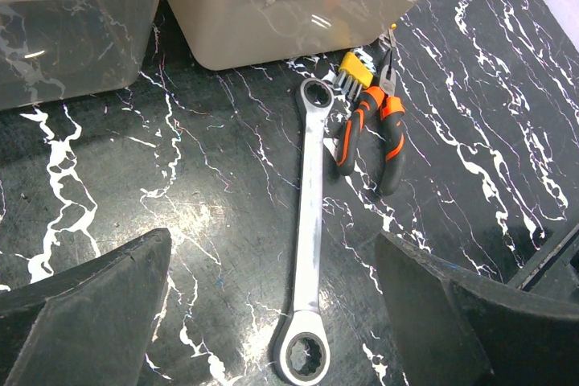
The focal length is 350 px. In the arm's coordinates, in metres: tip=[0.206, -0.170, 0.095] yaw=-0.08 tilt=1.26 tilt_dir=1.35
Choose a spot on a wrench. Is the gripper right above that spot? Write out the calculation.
Wrench: at (303, 327)
Where the gripper would land: (220, 266)
Offset right in the picture ≈ 0.053 m
Offset up in the picture ≈ -0.037 m
Picture right, in the arm's axes = (cos(yaw), sin(yaw)) = (cos(-0.08), sin(-0.08)) = (0.997, -0.080)
Picture up, in the arm's axes = (-sin(yaw), cos(yaw)) = (0.080, 0.997)
Move = offset right * picture right + offset up * picture up = 0.053 * (0.997, -0.080) + (-0.037) * (0.080, 0.997) = (0.050, -0.041) m
Goal = tip + move = (0.206, -0.170) + (0.050, -0.041) = (0.256, -0.211) m
Distance to move = sqrt(0.050^2 + (-0.041)^2) = 0.065 m
Lined up (within 0.02 m)? 0.065 >= 0.02, so no
